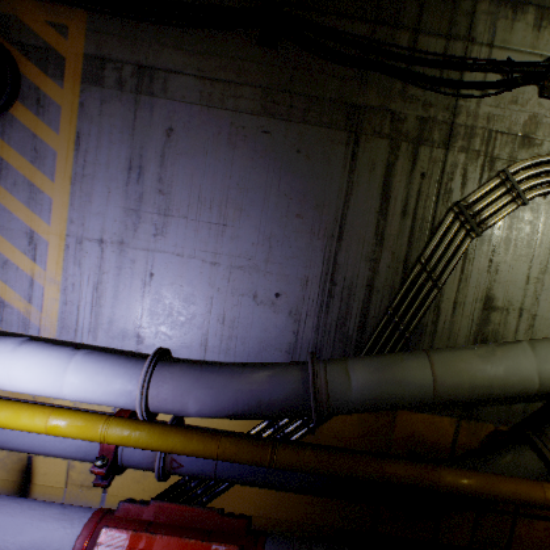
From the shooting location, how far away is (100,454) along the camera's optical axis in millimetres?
4154

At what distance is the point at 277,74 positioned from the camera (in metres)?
4.58

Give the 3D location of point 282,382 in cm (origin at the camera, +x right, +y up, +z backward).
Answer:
(8, -92, -354)

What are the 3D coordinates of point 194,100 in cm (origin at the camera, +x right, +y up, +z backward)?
(-80, 182, -469)

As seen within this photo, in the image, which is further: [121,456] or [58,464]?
[58,464]

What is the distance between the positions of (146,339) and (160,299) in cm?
48

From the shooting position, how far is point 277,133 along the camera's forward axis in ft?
15.1

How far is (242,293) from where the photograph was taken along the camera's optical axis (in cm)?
474

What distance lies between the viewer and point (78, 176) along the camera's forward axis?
4881mm

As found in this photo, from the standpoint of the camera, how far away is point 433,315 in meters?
4.51

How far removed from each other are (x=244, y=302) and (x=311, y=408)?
5.32 feet

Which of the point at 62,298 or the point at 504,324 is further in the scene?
the point at 62,298

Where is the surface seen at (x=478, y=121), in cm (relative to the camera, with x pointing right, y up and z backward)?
(219, 164, -435)

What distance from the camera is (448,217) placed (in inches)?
172

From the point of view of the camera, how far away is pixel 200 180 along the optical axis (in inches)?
186

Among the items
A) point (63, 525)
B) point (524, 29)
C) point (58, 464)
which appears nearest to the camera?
point (63, 525)

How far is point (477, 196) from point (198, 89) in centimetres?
315

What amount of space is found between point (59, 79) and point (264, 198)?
2431 millimetres

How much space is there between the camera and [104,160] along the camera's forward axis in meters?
4.84

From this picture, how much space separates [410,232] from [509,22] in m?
2.39

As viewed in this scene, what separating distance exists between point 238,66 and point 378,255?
97.3 inches

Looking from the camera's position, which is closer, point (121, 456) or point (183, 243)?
point (121, 456)

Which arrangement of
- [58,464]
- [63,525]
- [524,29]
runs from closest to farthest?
[63,525], [524,29], [58,464]
